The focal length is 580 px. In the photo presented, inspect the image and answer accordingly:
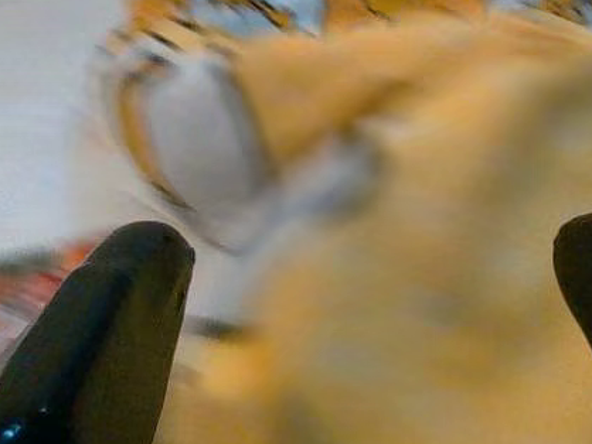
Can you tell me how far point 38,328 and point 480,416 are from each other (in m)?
0.119

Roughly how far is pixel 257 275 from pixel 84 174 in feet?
1.050

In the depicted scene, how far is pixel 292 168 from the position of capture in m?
0.238

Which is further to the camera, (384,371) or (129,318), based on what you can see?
(384,371)

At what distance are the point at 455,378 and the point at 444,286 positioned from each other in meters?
0.024

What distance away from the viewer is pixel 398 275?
0.152 m

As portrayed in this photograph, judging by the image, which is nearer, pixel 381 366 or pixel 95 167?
pixel 381 366

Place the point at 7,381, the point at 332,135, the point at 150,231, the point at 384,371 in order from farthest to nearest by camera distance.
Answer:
the point at 332,135 > the point at 384,371 > the point at 150,231 > the point at 7,381

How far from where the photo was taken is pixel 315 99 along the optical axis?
0.716 feet

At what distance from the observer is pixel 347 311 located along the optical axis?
0.492ft

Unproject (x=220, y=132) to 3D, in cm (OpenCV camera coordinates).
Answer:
(-3.4, -4.1, 26.5)

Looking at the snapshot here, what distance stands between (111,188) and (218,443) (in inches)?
12.19

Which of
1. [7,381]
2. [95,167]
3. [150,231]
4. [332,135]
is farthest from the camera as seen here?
[95,167]

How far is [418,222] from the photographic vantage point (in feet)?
0.506

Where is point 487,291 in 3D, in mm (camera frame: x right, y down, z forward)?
(52, 19, 155)

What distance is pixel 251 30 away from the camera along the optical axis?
59.7 centimetres

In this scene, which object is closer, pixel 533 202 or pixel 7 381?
pixel 7 381

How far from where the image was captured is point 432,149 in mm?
159

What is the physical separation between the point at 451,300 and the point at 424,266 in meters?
0.012

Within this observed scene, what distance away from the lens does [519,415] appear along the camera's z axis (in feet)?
0.493

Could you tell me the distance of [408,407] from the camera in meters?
0.148

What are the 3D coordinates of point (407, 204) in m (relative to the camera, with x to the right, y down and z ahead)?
(0.030, -0.005, 0.155)

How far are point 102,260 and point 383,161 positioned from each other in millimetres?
96
